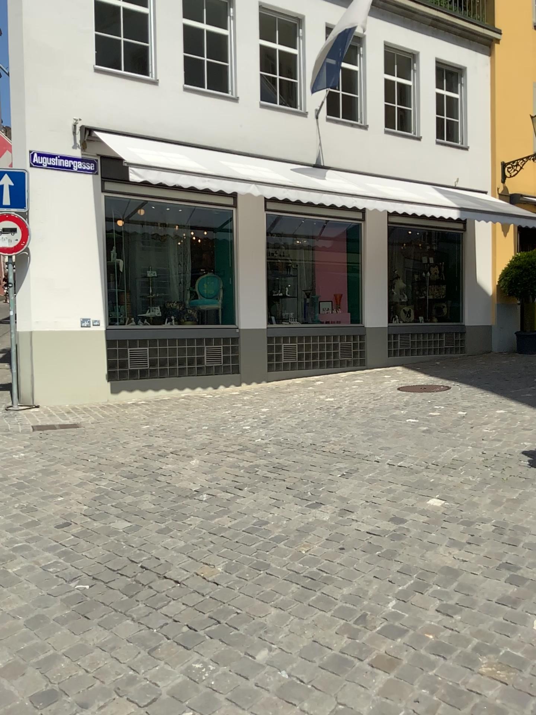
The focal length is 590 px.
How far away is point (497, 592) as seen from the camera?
8.85ft

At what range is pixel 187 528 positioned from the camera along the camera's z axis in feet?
11.5

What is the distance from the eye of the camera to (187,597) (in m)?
2.67

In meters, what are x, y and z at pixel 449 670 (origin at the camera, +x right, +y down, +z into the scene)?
(0.65, 1.13, 2.14)

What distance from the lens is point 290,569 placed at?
2.94m

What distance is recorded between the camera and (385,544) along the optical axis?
127 inches

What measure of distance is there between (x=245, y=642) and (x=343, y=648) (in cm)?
38

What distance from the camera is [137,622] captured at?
247 cm

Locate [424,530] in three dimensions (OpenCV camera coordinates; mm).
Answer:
(889, 1003, 3400)

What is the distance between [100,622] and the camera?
2.47 metres

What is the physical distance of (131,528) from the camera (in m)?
3.52

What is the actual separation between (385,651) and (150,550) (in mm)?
1431

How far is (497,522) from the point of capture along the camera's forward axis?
11.6 ft

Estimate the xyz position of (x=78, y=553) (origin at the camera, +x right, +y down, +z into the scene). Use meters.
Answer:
(-1.02, 1.06, 3.18)

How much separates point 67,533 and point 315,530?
1.44 meters
